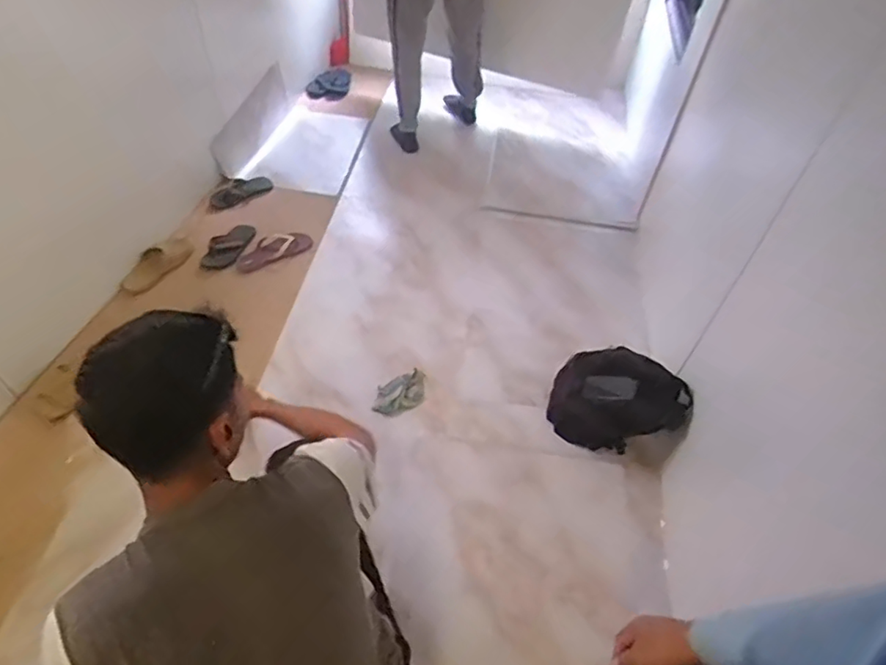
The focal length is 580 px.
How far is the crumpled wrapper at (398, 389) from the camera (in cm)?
180.2
